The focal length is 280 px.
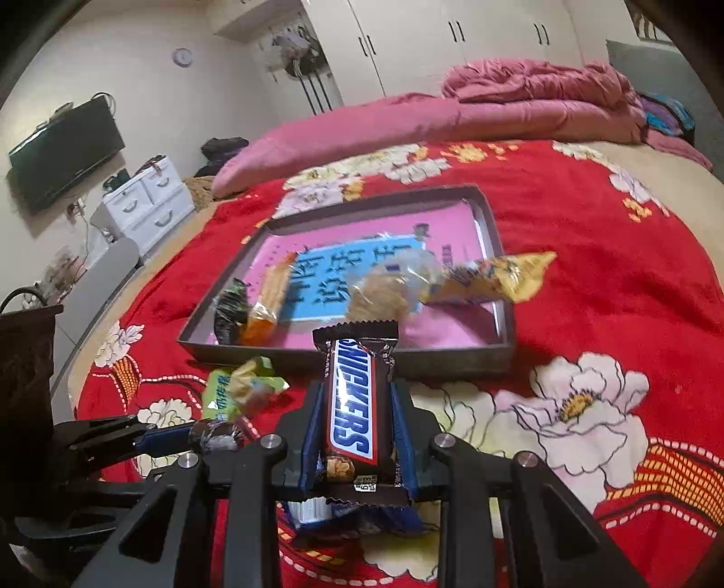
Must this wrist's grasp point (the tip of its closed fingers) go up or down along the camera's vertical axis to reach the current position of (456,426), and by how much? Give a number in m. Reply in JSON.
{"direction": "down", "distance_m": 0.028}

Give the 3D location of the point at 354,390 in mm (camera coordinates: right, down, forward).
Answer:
(-2, 29, 108)

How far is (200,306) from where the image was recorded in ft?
0.930

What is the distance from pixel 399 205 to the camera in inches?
12.87

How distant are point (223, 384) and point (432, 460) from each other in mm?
205

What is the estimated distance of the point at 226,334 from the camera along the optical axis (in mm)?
233

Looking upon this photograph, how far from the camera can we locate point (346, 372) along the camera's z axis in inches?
4.50

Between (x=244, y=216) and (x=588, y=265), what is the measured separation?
0.591m

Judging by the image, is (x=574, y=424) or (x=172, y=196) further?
(x=172, y=196)

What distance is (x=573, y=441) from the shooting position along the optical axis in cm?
10.4

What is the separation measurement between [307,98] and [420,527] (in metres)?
3.678

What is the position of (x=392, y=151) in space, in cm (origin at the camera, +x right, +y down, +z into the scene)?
(7.0, -34.1, 49.7)

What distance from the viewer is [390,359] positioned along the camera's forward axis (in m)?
0.125

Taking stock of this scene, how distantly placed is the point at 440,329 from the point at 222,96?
120.45 inches

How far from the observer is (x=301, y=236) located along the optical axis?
37.4cm

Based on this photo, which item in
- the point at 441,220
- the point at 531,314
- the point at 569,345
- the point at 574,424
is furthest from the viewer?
the point at 441,220

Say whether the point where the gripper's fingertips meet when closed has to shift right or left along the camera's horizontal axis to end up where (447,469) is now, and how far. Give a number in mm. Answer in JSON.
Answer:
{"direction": "right", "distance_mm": 25}

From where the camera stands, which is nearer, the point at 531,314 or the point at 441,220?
the point at 531,314

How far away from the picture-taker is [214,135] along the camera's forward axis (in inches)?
73.93

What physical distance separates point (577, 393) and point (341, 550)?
15.6 cm

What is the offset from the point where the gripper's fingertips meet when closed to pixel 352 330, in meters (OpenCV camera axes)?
(-0.004, -0.030, 0.006)

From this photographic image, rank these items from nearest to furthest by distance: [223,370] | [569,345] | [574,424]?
[574,424], [569,345], [223,370]

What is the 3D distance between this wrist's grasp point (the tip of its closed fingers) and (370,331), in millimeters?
30

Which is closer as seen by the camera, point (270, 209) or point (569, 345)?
point (569, 345)

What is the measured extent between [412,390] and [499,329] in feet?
0.242

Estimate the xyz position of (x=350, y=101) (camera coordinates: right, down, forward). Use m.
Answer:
(-0.085, -2.037, 2.041)

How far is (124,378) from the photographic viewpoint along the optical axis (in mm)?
277
